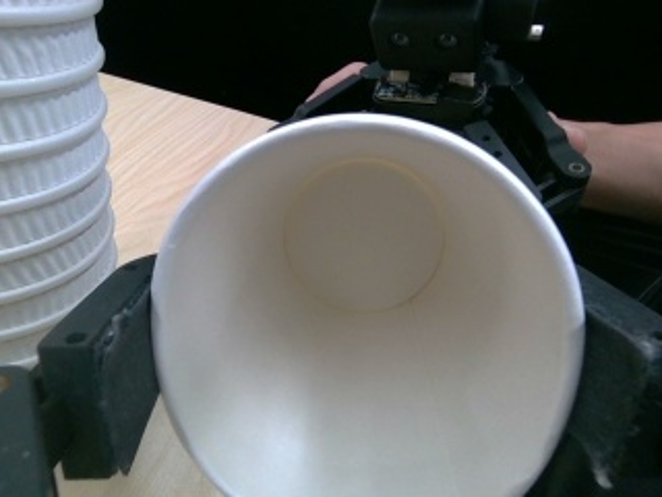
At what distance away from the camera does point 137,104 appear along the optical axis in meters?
0.489

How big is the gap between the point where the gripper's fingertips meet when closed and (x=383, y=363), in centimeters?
2.4

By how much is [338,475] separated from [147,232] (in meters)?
0.262

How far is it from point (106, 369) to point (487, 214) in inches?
2.77

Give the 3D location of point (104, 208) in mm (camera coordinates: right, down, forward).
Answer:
(-77, -14, 147)

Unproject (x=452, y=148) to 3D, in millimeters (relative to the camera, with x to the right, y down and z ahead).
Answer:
(18, -15, 69)

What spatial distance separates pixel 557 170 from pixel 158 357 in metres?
0.152

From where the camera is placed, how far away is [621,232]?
36.8 centimetres

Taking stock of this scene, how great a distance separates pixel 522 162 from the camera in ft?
0.609

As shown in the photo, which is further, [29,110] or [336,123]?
[29,110]

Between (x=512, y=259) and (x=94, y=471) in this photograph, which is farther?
(x=512, y=259)

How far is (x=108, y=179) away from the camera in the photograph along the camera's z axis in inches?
5.93

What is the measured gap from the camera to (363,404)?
10.3 cm

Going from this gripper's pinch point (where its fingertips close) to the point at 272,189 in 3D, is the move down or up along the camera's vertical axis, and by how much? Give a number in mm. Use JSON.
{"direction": "up", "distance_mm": 20}

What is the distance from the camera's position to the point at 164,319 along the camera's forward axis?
0.266 ft

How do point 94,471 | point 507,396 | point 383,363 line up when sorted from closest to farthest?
point 94,471
point 507,396
point 383,363

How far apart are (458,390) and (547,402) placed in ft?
0.066

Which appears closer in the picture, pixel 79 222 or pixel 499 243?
pixel 499 243

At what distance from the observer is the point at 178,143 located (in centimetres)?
43.2

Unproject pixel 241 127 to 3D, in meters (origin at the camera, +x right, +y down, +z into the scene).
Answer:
(-0.102, -0.137, 0.503)

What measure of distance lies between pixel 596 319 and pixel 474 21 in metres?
0.136

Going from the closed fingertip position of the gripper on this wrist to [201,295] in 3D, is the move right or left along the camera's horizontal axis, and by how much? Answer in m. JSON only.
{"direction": "left", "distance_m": 0.028}

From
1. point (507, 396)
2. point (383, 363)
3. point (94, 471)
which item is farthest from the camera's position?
point (383, 363)

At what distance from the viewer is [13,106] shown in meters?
0.101

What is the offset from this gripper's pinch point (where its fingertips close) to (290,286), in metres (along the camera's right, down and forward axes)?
(-0.013, 0.003, 0.012)

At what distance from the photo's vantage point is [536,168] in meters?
0.179
